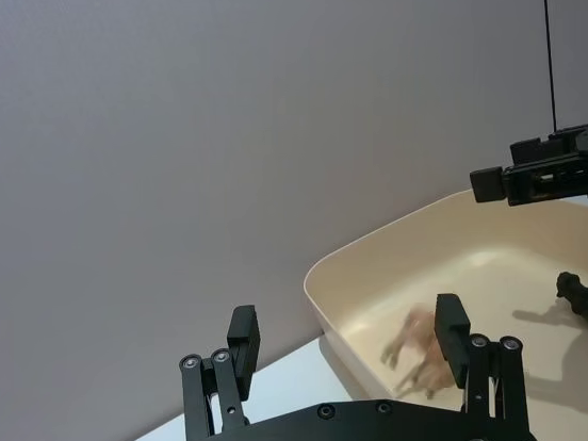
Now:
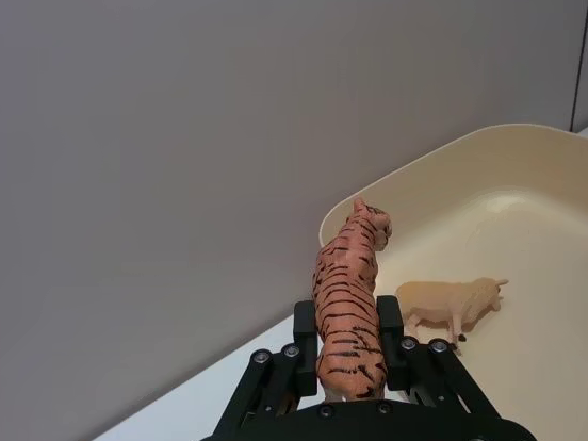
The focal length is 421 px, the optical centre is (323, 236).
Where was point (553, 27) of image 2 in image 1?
[502, 105]
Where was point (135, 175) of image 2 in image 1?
[142, 235]
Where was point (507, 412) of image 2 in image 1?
hidden
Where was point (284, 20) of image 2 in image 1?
[253, 119]
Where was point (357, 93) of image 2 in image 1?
[321, 168]
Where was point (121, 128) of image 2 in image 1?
[131, 201]
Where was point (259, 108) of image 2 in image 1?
[237, 183]
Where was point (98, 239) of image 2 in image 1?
[113, 285]
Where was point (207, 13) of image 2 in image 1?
[192, 118]
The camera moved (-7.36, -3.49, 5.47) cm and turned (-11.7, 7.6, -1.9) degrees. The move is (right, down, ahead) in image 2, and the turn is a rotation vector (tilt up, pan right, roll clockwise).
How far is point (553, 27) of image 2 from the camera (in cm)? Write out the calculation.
Match in image 1: (502, 105)
Lens distortion: small
Without the rotation = (502, 105) rotated by (11.7, -7.6, 1.9) degrees = (457, 18)
Parallax in x = 457 − 553 = -96 px
Pixels from centre = 457 − 323 = 134 px
Depth = (focal length × move right − pixels from centre × move ahead) ÷ parallax = (421 × (-7.36) − 134 × 5.47) ÷ (-96) = (-3098.56 − 732.98) ÷ (-96) = -3831.54 ÷ (-96) = 39.9 cm
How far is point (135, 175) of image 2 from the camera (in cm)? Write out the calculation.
Match in image 1: (142, 235)
Lens distortion: small
Without the rotation = (142, 235) rotated by (11.7, -7.6, 1.9) degrees = (67, 137)
Parallax in x = 67 − 135 = -68 px
Pixels from centre = 67 − 323 = -256 px
Depth = (focal length × move right − pixels from centre × move ahead) ÷ parallax = (421 × (-7.36) − (-256) × 5.47) ÷ (-68) = (-3098.56 − (-1400.32)) ÷ (-68) = -1698.24 ÷ (-68) = 25.0 cm
